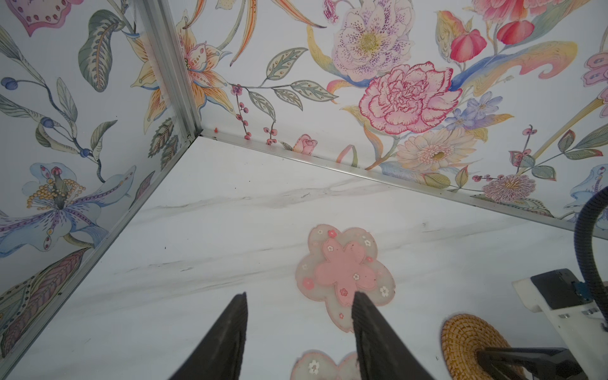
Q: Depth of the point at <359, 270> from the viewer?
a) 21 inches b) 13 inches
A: b
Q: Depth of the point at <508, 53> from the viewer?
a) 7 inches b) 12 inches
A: b
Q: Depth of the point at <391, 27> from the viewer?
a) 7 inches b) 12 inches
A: b
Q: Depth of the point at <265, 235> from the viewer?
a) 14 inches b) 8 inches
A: a
